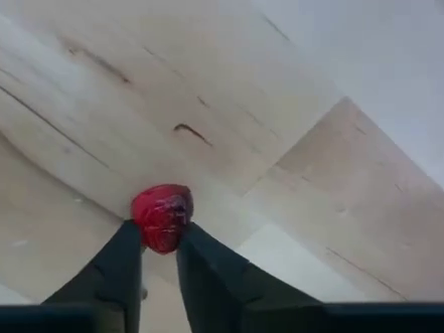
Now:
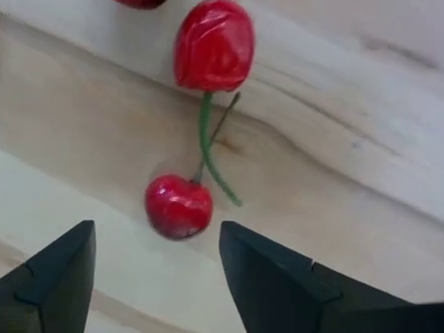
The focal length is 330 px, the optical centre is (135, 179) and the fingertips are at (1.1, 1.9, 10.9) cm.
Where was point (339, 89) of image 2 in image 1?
[45, 88]
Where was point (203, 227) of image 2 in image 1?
out of view
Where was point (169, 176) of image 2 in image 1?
out of view
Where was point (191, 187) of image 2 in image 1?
out of view
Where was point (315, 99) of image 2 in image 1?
[23, 94]
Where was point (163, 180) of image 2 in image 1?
out of view
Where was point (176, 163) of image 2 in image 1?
out of view
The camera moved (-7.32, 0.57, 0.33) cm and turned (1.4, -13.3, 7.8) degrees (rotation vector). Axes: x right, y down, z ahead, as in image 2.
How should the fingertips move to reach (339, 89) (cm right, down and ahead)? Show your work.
Match in image 1: (45, 88)
Lens distortion: small
With the camera's turn undone = (45, 88) rotated by (-1.4, 13.3, -7.8) degrees = (113, 107)
Parallax in x = 113 − 339 = -226 px
Pixels from centre = 113 − 135 = -22 px
Depth = (focal length × move right − pixels from centre × move ahead) ÷ parallax = (330 × (-7.32) − (-22) × 0.33) ÷ (-226) = (-2415.6 − (-7.26)) ÷ (-226) = -2408.34 ÷ (-226) = 10.7 cm
Right of the camera = (x − centre x) × depth ÷ focal length = (339 − 135) × 10.7 ÷ 330 = 6.6 cm
Down from the camera = (y − centre y) × depth ÷ focal length = (89 − 179) × 10.7 ÷ 330 = -2.9 cm
From the fingertips = (right, down, depth) − fingertips = (6.6, -2.9, 10.7) − (1.1, 1.9, 10.9) = (5.5, -4.8, -0.2) cm
Would closing now pinch that exact spot? no
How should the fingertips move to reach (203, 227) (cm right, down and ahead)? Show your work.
Match in image 1: out of view, so can't triangulate
Estimated depth ≈ 11.4 cm
Right of the camera = (x − centre x) × depth ÷ focal length = (203 − 135) × 11.4 ÷ 330 = 2.3 cm
Down from the camera = (y − centre y) × depth ÷ focal length = (227 − 179) × 11.4 ÷ 330 = 1.7 cm
From the fingertips = (right, down, depth) − fingertips = (2.3, 1.7, 11.4) − (1.1, 1.9, 10.9) = (1.2, -0.2, 0.5) cm
Would closing now pinch that exact spot? maybe
